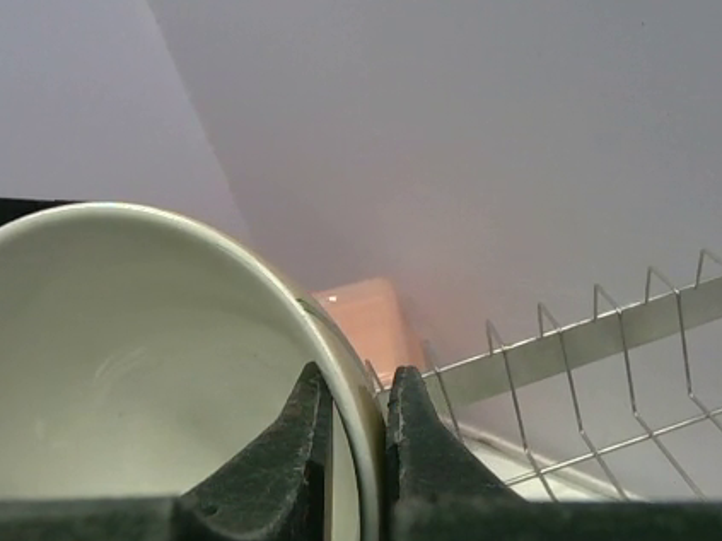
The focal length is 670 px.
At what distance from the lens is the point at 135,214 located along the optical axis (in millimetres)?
130

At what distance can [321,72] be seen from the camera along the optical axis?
26.83 inches

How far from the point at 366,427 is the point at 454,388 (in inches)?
9.19

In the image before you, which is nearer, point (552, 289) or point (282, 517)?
point (282, 517)

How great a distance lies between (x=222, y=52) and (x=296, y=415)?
2.393ft

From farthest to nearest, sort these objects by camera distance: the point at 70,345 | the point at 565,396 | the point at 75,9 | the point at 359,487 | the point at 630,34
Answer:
1. the point at 75,9
2. the point at 565,396
3. the point at 630,34
4. the point at 70,345
5. the point at 359,487

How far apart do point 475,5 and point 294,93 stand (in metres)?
0.259

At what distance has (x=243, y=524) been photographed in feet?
0.221

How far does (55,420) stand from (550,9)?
0.443 m

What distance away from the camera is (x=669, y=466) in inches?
24.88

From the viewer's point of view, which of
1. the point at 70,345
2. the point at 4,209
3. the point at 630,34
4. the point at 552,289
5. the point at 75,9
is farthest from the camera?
the point at 75,9

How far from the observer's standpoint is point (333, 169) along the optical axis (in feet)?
2.458

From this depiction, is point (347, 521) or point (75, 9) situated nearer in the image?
point (347, 521)

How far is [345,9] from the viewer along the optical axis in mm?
619

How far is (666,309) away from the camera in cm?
33.8

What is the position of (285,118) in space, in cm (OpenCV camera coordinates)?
(-8.3, -16.9, 76.0)

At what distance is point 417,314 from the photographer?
30.72 inches

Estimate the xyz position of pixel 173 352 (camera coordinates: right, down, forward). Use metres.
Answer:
(-0.045, 0.020, 0.164)

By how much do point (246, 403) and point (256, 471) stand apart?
78 mm

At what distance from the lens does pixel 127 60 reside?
796 millimetres

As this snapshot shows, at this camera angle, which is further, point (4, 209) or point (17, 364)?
point (4, 209)

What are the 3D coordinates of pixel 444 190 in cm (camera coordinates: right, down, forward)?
(8.1, -7.7, 64.7)

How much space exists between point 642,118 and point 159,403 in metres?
0.420
